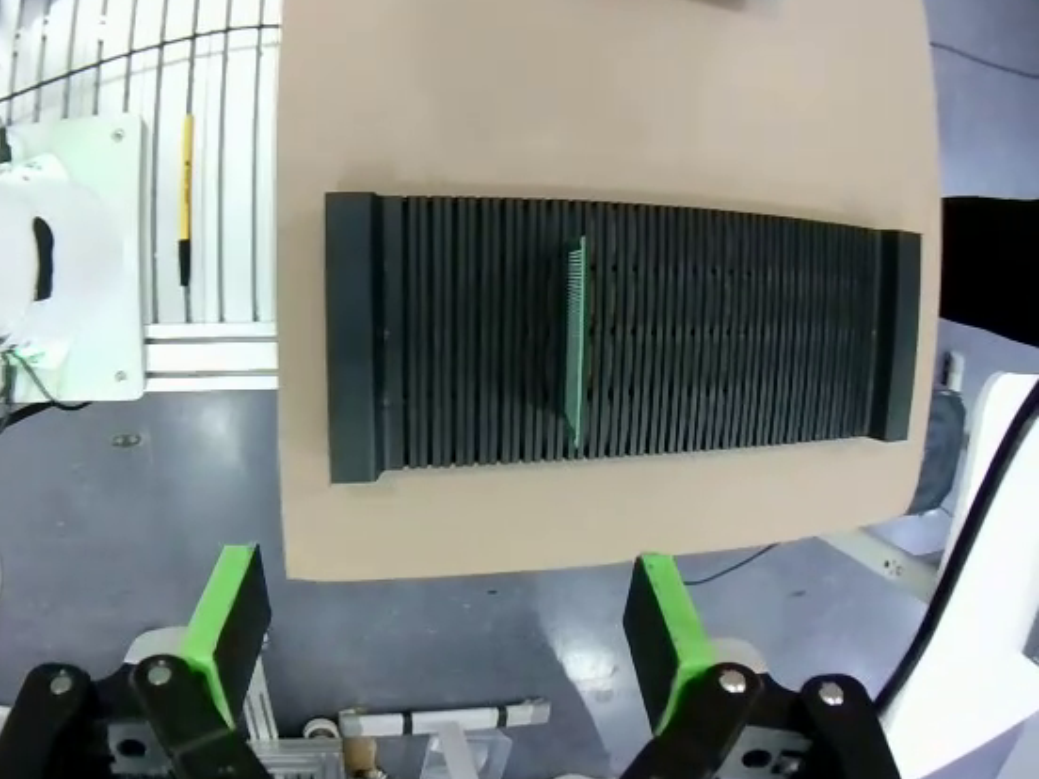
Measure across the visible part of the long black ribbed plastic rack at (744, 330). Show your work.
Actual size ~ 17.7 cm
Edge pixels: (623, 204), (623, 456)
Size in pixels = 456 - 204 = 252 px
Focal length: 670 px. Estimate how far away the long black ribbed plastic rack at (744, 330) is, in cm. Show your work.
Depth = focal length * actual size / size in pixels = 670 * 17.7 / 252 = 47.1 cm
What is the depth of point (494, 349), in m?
0.438
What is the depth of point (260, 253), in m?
0.563
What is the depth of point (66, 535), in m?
1.321
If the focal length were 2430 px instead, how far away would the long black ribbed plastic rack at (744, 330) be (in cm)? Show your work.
Depth = focal length * actual size / size in pixels = 2430 * 17.7 / 252 = 170.7 cm
